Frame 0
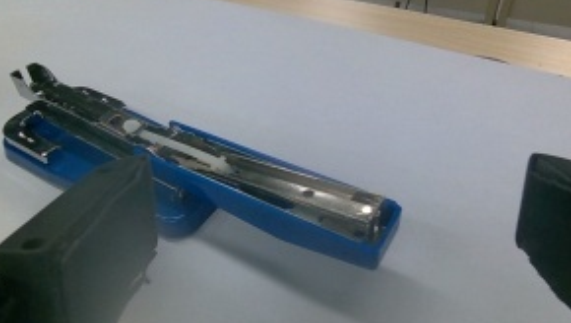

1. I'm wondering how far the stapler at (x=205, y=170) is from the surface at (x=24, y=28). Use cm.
29.3
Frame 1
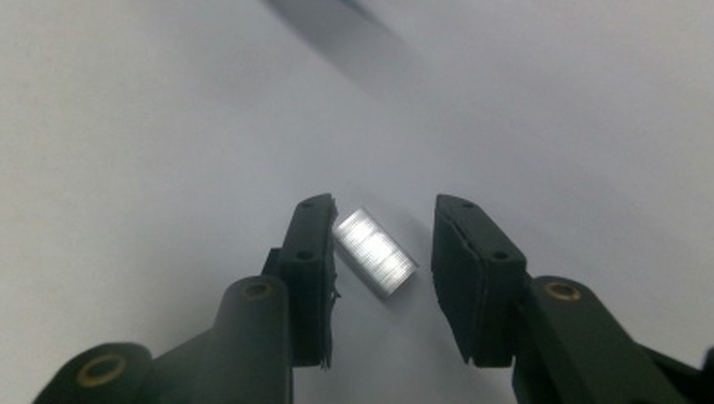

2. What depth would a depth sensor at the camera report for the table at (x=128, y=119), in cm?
13.1
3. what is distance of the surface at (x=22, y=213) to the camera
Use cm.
12.1
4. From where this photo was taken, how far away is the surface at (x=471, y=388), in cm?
10.9
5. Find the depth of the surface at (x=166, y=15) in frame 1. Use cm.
14.4
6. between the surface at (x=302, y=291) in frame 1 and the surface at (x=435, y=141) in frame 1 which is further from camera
surface at (x=435, y=141) in frame 1
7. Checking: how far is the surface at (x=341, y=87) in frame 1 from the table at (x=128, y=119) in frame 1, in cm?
7.3
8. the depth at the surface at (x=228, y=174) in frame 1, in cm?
12.6
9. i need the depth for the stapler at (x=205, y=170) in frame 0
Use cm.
17.4
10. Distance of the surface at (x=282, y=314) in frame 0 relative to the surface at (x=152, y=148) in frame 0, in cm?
8.8
